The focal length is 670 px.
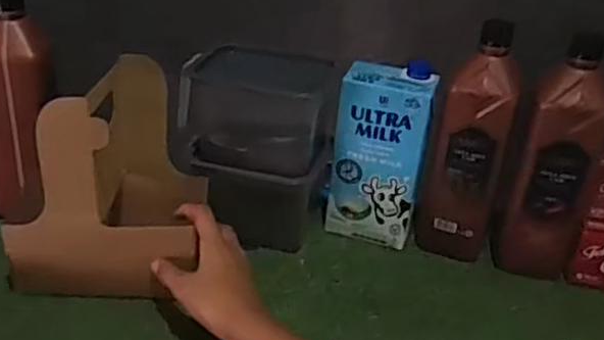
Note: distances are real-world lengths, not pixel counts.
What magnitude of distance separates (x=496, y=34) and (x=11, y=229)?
50.6 centimetres

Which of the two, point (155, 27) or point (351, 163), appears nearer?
point (351, 163)

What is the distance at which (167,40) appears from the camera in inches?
78.23

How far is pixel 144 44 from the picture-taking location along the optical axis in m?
2.004

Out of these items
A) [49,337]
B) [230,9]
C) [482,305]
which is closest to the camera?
[49,337]

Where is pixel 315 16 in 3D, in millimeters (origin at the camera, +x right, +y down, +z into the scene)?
(37, -414, 1800)

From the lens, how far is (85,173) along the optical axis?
57.8cm

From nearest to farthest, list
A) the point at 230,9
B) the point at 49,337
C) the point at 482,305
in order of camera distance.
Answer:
1. the point at 49,337
2. the point at 482,305
3. the point at 230,9

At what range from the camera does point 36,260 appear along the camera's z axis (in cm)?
61.9

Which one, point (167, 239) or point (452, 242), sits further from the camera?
point (452, 242)

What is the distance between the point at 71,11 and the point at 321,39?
2.592 ft

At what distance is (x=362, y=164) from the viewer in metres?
0.734

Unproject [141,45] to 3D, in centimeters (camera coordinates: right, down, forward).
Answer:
(-49.0, -38.0, 200.8)

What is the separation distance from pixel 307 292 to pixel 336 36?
1222 mm

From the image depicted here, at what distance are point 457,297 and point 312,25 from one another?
3.990 feet

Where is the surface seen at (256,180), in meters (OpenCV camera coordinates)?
(-0.050, 0.011, 0.736)

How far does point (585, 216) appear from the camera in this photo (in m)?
0.713

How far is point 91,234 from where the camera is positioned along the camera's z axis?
2.002 ft

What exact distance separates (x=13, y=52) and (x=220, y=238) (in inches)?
11.46

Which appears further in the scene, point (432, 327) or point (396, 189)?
point (396, 189)

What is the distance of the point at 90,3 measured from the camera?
198.3 centimetres

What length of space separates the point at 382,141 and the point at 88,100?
0.312m

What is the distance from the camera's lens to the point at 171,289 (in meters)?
0.595
